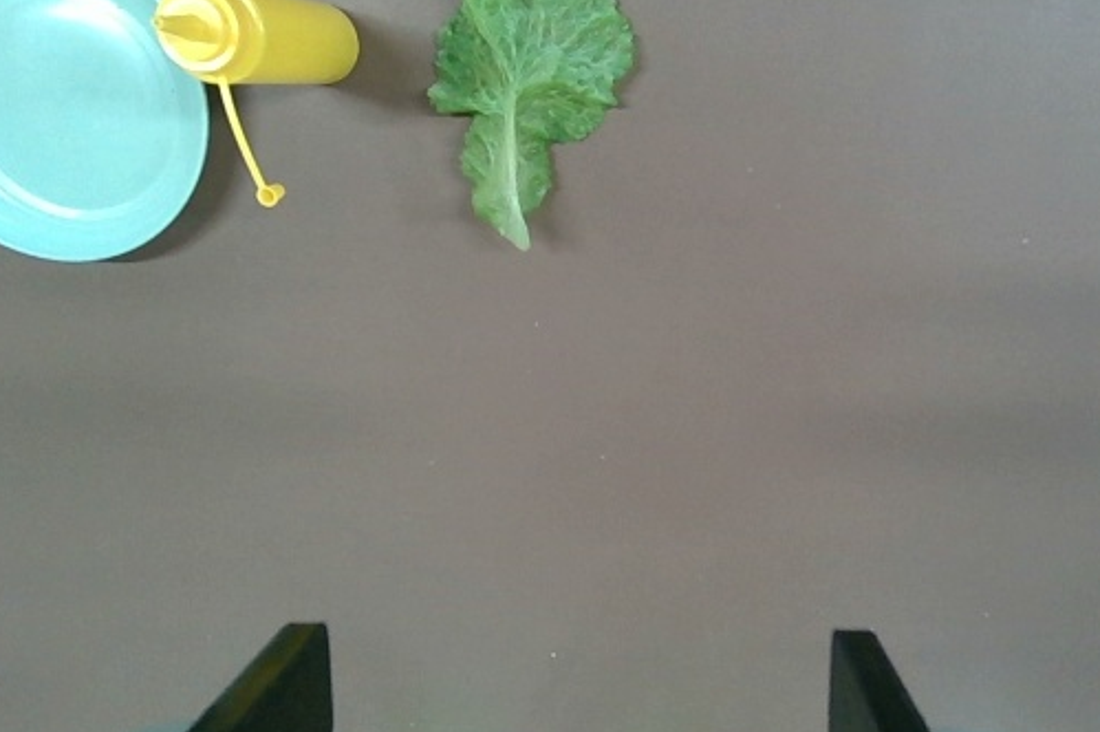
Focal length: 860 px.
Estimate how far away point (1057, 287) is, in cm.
56.0
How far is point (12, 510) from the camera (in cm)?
62.5
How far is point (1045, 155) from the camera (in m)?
0.535
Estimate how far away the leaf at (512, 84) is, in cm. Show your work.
Real span ≈ 10.8 cm
Endpoints: (439, 38), (590, 133)
Span in the image = √((590 - 439)² + (133 - 38)²) = 178 px
Distance from the camera = focal length · real span / span in the image = 860 · 10.8 / 178 = 52.2 cm
